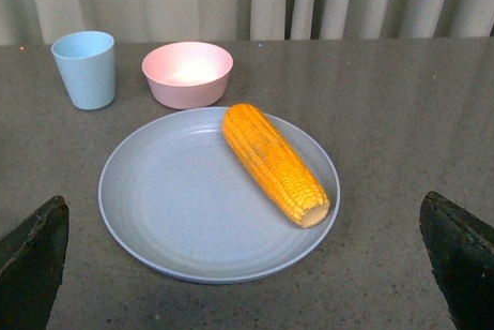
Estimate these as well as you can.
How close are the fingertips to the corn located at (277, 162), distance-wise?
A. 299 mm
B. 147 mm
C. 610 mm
A.
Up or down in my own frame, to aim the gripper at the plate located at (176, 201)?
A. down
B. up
A.
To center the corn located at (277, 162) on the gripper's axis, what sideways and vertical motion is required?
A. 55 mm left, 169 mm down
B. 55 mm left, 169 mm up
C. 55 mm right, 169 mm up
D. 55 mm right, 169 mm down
D.
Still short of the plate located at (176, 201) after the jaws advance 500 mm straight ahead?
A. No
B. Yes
A.
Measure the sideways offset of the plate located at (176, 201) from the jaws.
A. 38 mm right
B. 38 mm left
B.
